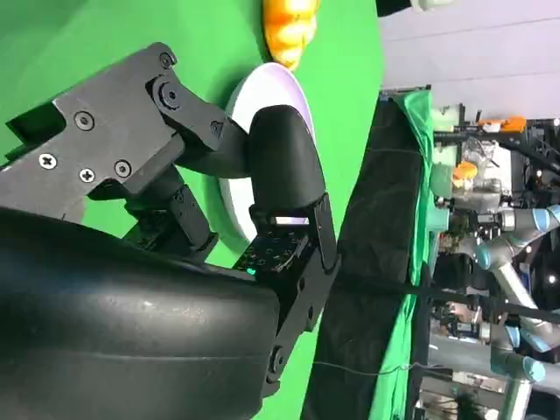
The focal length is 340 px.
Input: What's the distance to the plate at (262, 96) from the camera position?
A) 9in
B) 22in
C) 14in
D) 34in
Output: C
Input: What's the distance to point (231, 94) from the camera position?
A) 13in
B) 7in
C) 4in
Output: A
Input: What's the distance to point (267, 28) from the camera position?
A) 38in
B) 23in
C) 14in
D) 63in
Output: C
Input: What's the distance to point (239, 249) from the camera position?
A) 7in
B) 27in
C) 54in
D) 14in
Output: D
